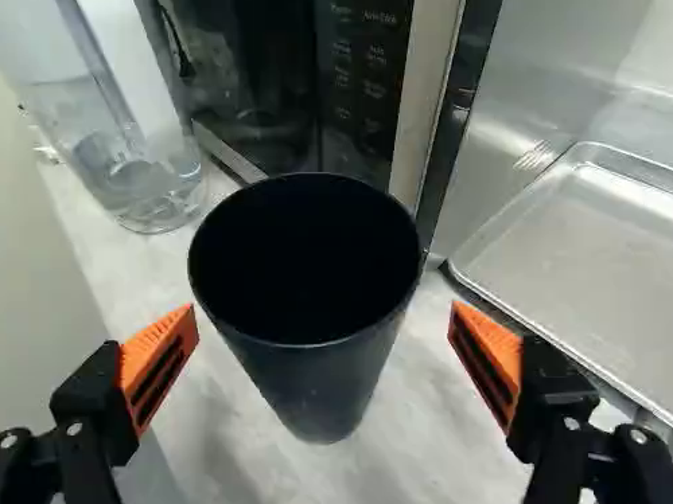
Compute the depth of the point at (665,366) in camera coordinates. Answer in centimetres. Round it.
The camera is 23 cm from the point at (665,366).
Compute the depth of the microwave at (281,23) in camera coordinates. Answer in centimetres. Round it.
The camera is 20 cm from the microwave at (281,23).
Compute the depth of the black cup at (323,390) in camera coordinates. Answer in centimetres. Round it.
The camera is 13 cm from the black cup at (323,390).
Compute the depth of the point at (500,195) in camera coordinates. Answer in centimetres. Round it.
The camera is 30 cm from the point at (500,195).
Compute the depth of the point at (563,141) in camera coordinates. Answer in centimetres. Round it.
The camera is 36 cm from the point at (563,141).
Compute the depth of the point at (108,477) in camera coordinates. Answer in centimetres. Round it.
The camera is 9 cm from the point at (108,477).
